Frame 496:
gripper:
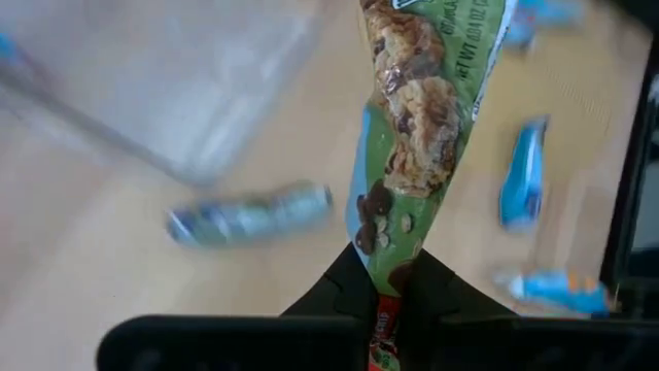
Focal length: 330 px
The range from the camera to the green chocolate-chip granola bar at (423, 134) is 6.7 cm.
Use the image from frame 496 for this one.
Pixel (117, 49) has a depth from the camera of 29.3 cm.
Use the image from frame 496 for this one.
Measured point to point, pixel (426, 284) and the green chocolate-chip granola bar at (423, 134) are 3.1 cm apart.
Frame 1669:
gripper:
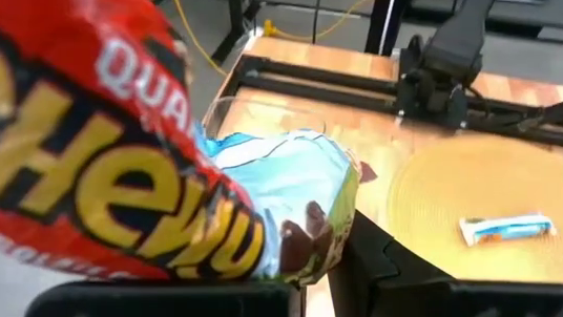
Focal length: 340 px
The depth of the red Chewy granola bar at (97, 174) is 4.4 cm.
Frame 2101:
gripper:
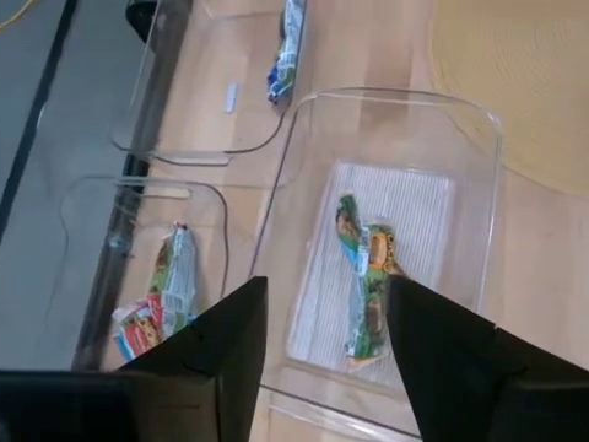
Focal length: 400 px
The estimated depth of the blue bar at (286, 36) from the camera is 44.2 cm.
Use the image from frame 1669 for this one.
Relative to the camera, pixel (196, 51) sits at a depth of 212.0 cm.
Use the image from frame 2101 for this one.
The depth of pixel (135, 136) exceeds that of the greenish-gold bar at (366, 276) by 11.2 cm.
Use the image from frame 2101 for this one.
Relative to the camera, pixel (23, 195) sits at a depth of 159.4 cm.
